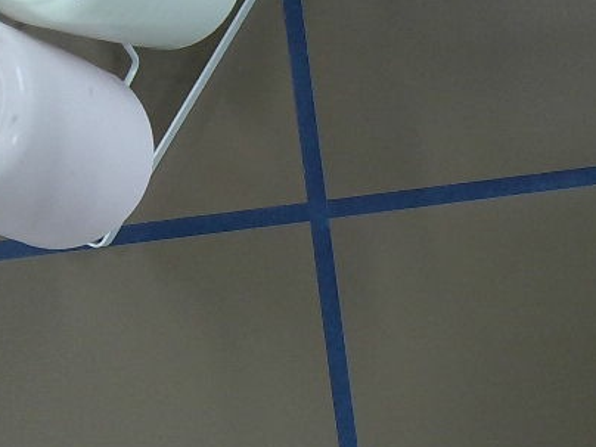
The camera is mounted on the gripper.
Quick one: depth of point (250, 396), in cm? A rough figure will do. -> 36 cm.
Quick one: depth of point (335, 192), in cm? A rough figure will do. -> 36 cm.
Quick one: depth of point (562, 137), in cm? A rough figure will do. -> 36 cm.
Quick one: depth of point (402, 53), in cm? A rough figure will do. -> 36 cm.
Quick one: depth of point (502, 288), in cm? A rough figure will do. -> 36 cm.
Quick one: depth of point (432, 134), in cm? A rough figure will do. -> 36 cm.
